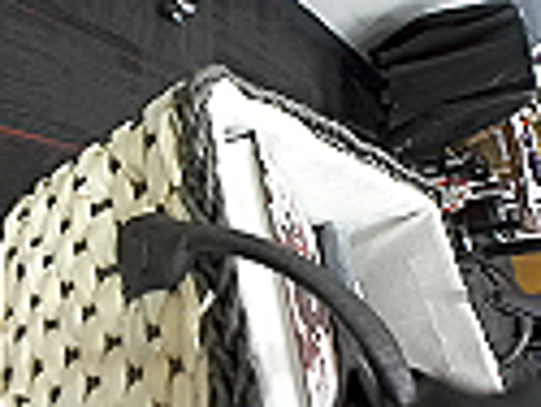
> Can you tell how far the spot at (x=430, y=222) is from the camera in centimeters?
44.1 cm
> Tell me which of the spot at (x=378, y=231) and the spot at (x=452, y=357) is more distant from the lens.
the spot at (x=378, y=231)
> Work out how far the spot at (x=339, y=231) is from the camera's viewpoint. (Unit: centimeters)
41.3 cm
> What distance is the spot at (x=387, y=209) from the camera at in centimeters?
42.7 cm
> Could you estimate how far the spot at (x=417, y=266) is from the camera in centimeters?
43.6 cm
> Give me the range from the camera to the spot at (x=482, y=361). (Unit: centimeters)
37.9 cm
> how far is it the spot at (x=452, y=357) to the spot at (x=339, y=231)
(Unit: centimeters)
18.3 cm
